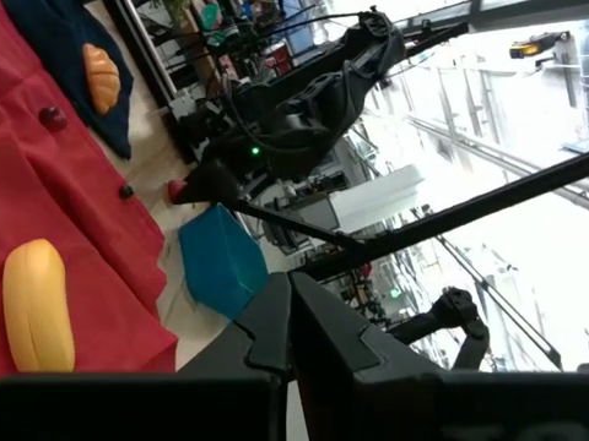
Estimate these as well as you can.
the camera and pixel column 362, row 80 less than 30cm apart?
No.
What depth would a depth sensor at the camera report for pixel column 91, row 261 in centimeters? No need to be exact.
31
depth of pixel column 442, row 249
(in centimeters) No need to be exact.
450
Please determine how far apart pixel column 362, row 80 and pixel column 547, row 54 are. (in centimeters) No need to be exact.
329
